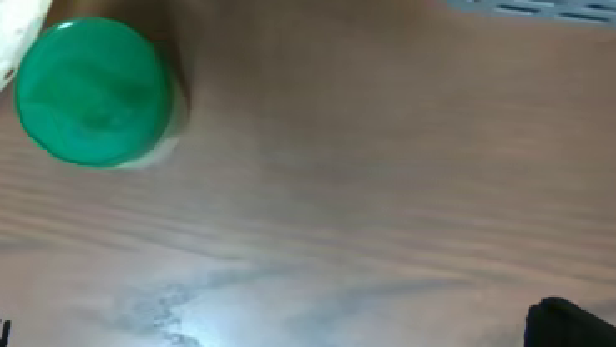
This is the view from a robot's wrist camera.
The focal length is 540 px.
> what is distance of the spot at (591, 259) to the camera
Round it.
~33 centimetres.
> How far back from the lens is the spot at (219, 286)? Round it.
~31 centimetres.
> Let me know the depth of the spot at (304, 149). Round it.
~32 centimetres.
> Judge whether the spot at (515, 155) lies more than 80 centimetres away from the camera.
No.
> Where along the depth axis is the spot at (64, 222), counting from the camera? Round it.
~30 centimetres.
